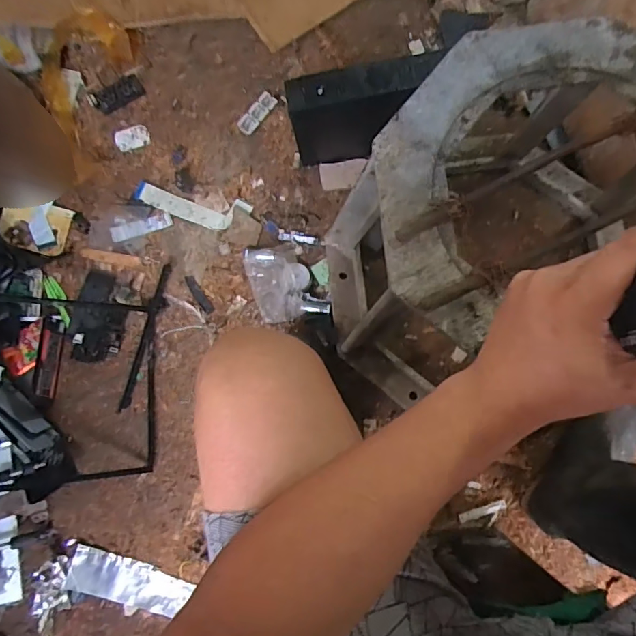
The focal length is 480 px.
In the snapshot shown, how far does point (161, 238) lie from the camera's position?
33.98 inches

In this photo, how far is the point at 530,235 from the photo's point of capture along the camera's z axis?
0.855 metres

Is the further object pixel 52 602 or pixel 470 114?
pixel 52 602

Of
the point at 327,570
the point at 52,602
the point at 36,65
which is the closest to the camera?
the point at 327,570

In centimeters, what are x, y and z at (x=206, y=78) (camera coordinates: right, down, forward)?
(-21.2, -45.5, 92.0)

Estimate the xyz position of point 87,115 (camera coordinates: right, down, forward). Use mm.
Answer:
(-431, -379, 906)

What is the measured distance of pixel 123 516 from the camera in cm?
78.2

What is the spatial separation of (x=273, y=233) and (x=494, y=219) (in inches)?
15.40

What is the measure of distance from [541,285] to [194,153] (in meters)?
0.793

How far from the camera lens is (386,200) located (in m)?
0.503

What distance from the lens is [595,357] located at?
9.69 inches

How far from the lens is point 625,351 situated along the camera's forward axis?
0.247 m

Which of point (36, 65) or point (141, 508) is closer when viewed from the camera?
point (141, 508)

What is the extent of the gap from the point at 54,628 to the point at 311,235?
0.757 m

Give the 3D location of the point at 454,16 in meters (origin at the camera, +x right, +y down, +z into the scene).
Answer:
(0.275, -0.609, 0.975)

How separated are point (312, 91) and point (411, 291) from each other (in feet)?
1.105

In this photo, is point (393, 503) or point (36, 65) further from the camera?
point (36, 65)

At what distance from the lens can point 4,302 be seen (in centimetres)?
76.5

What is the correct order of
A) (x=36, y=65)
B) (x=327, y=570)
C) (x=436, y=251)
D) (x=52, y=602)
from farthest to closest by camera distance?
(x=36, y=65), (x=52, y=602), (x=436, y=251), (x=327, y=570)

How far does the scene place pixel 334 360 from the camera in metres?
0.820

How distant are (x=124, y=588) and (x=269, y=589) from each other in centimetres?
64.6

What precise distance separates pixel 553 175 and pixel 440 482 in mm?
754

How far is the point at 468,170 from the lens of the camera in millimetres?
891
